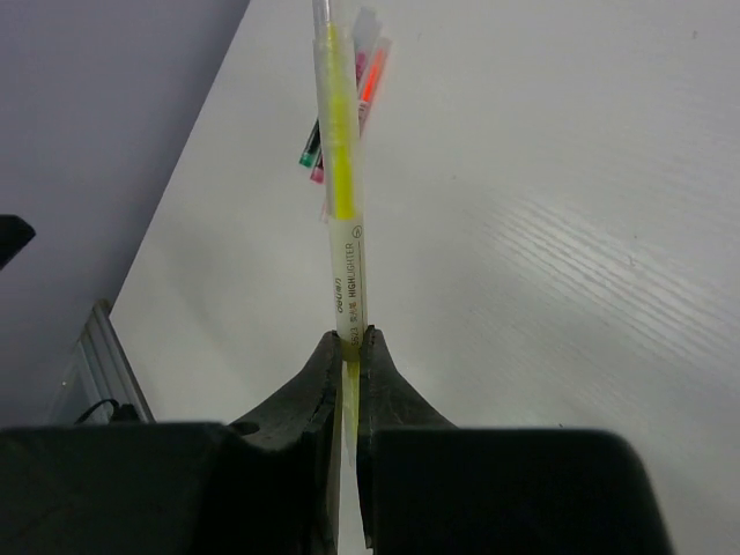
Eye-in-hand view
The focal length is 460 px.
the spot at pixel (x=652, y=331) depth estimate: 21.3 cm
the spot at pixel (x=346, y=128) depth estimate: 11.2 cm
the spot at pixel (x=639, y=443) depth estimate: 20.8 cm
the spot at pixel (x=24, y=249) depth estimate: 54.5 cm
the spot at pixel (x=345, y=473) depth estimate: 4.6 cm
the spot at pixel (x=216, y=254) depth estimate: 46.3 cm
